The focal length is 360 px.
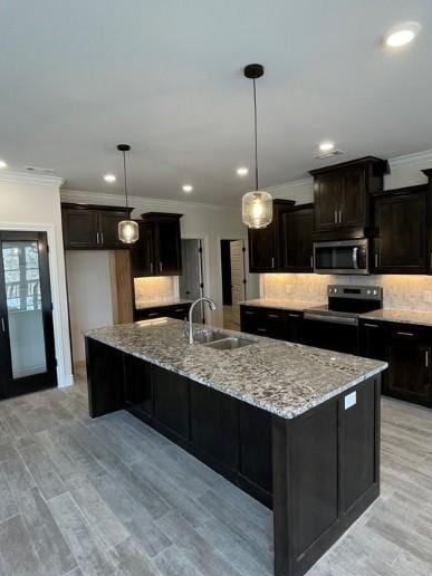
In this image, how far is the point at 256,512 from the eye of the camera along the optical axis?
2.31m

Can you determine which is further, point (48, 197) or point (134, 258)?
point (134, 258)

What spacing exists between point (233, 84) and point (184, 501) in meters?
2.82

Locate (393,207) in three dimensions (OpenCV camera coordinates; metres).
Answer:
(2.06, -0.94, 4.03)

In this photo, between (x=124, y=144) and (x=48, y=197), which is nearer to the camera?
(x=124, y=144)

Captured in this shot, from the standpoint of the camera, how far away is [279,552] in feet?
5.95

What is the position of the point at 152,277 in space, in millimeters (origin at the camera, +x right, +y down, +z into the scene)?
(-1100, -193, 6308)

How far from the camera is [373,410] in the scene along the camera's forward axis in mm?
2293

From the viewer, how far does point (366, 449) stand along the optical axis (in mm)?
2278

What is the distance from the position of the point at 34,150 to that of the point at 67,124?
0.86 m

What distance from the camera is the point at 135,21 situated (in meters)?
1.72

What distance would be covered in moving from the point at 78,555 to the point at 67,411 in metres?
2.18

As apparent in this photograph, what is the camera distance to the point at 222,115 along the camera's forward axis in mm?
2834

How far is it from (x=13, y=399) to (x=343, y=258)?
175 inches

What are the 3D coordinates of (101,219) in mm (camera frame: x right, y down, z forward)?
(-1688, -1022, 5348)

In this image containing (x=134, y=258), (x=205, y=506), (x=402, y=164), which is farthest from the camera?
(x=134, y=258)

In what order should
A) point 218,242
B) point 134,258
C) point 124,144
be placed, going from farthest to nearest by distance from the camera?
point 218,242, point 134,258, point 124,144

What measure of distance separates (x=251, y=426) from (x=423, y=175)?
11.6ft

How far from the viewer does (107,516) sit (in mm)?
2371

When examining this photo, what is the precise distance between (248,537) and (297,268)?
3.67m

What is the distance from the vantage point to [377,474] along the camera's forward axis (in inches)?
93.9

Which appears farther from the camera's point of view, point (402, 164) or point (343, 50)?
point (402, 164)

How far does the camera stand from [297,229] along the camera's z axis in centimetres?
515
